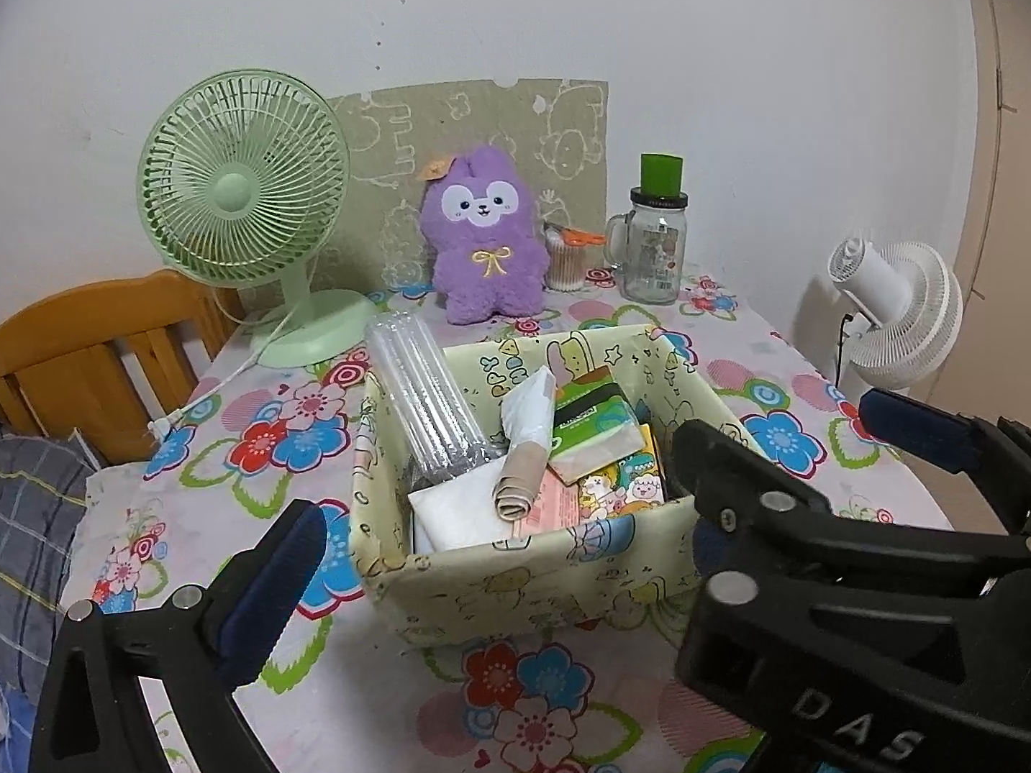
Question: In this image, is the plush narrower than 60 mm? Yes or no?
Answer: No.

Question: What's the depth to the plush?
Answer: About 482 mm.

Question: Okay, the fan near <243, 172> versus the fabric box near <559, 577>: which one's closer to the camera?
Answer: The fabric box.

